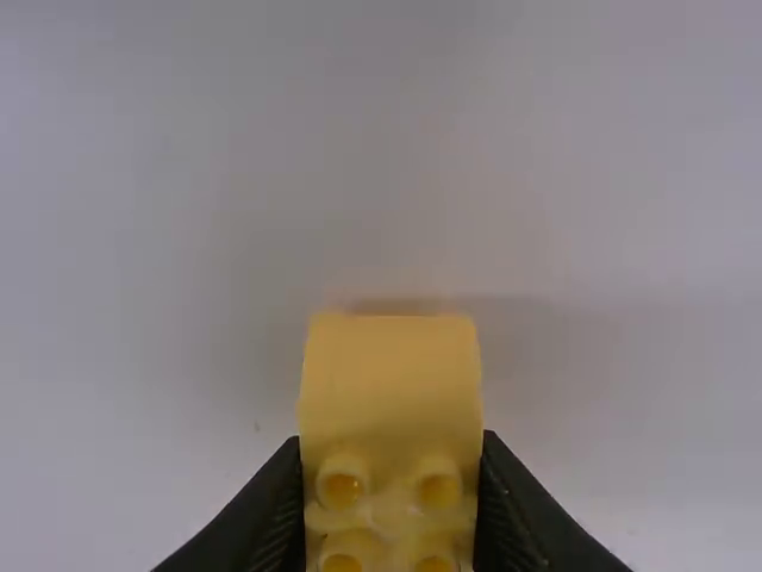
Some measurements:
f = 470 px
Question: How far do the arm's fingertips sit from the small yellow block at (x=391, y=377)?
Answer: Something like 2.2 centimeters.

